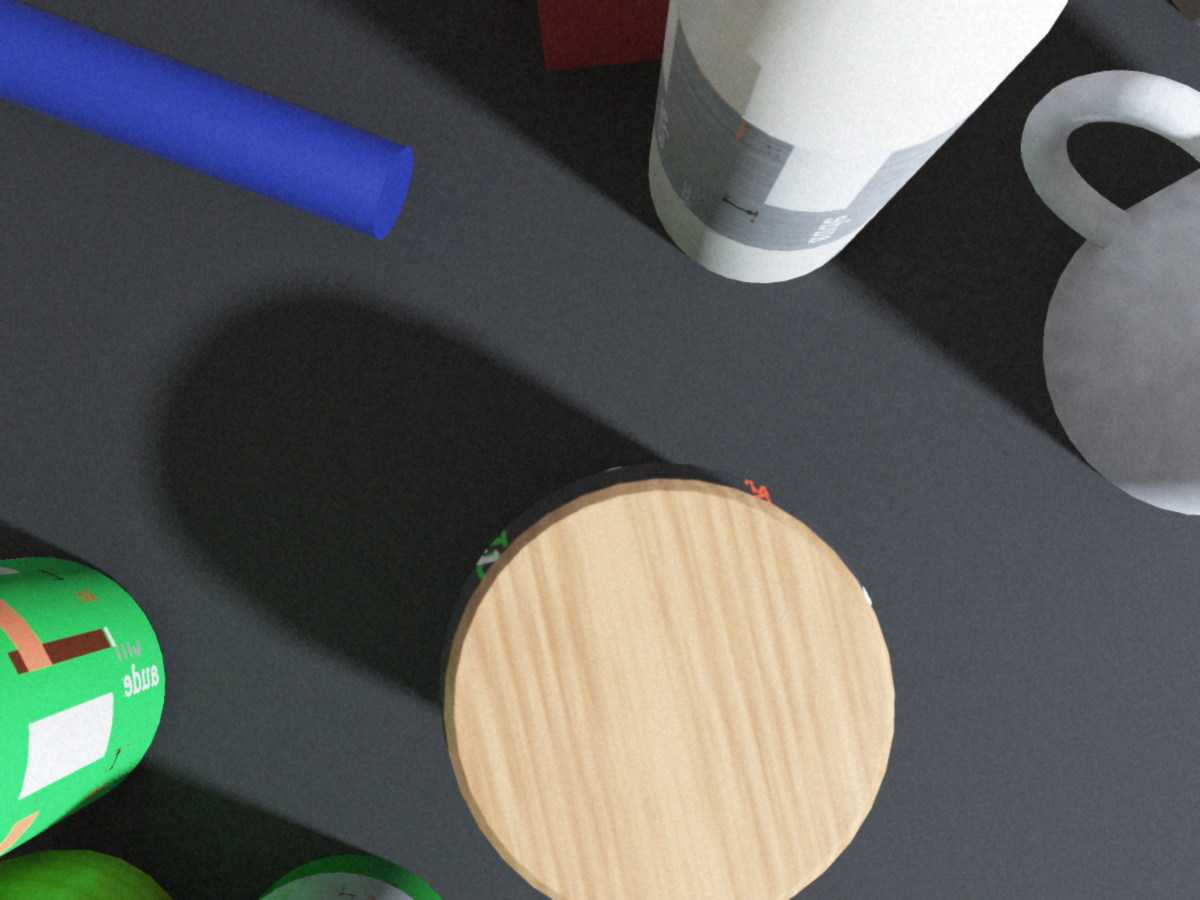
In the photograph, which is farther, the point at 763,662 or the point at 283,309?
the point at 283,309

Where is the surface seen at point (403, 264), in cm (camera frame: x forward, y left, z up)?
(31.1, 5.2, 4.9)

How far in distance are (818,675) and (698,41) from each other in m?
0.106

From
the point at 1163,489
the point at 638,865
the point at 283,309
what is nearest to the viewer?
the point at 638,865

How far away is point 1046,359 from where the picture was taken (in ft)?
1.007

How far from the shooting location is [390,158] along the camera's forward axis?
28.8 cm

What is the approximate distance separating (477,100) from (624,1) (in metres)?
0.056

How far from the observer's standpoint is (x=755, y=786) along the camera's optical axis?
0.196 m

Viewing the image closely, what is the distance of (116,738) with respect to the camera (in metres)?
0.274

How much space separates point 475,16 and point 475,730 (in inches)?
7.93

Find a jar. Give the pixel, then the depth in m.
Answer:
[666, 691], 0.197 m

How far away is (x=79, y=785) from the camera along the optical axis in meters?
0.261

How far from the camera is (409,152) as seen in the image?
0.978 ft

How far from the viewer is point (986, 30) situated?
0.160 metres

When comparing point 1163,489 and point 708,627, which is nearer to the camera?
point 708,627

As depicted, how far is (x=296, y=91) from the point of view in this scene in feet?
1.027

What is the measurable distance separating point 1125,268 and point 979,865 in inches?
6.12

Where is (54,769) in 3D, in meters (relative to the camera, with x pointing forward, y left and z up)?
(0.243, 0.113, -0.066)
